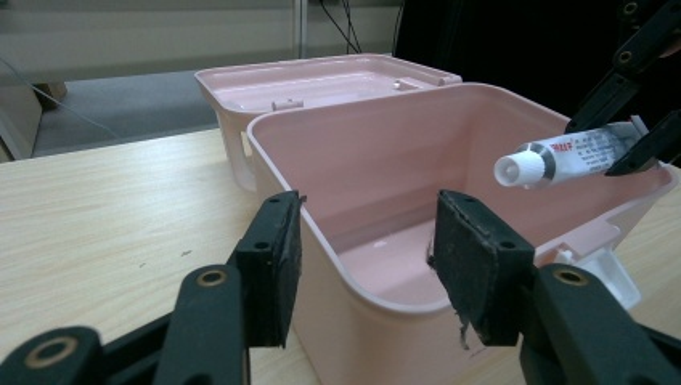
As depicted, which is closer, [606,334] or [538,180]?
[606,334]

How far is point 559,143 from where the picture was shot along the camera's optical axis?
0.523ft

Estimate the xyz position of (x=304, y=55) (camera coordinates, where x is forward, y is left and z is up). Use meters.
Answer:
(1.625, 0.169, 0.644)

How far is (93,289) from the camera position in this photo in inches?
9.97

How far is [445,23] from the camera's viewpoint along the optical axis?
1.318m

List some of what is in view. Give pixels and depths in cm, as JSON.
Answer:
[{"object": "tube", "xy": [562, 158], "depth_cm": 15.8}]

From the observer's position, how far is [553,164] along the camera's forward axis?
15.2cm

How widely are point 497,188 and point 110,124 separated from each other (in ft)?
6.123

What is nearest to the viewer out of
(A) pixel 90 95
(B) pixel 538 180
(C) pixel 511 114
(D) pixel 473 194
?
(B) pixel 538 180

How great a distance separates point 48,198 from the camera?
12.86 inches

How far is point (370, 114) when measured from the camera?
0.833 feet

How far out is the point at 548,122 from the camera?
25.9 cm

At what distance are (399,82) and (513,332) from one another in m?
0.331

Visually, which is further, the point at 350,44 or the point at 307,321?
the point at 350,44

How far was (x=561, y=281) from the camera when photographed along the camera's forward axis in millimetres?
63

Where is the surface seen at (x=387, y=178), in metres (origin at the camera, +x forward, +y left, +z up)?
(0.304, -0.041, 0.012)

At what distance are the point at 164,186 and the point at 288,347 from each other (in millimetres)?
219

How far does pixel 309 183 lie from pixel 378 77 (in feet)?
0.646
